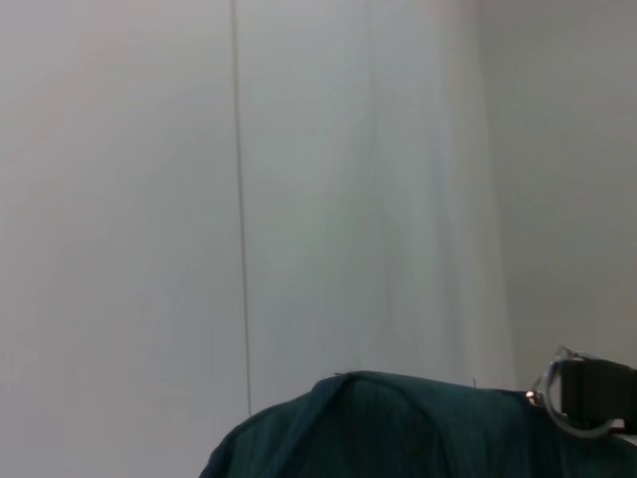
Note to self: check how much farther the spot at pixel (414, 15) is from the camera than the spot at pixel (55, 301). [cm]
74.0 cm behind.
What is the true 3D distance from the spot at pixel (423, 305) to the spot at pixel (27, 109) in cm?
About 73.7 cm apart.
Who's farther from the camera here, the spot at pixel (478, 224) or the spot at pixel (423, 305)?
Probably the spot at pixel (478, 224).
Give me the depth of the spot at pixel (63, 86). [cm]
46.3 cm or so.
Who's closer to the camera, the spot at pixel (455, 279) or the spot at pixel (27, 109)?
The spot at pixel (27, 109), I think.
Could you tell me how far apart the spot at pixel (478, 224) and the spot at pixel (55, 301) really are in cm?
That's roughly 109.8 cm.
Measure how far the spot at pixel (414, 15) and the spot at pixel (455, 279) are from each other. [cm]
About 51.5 cm.
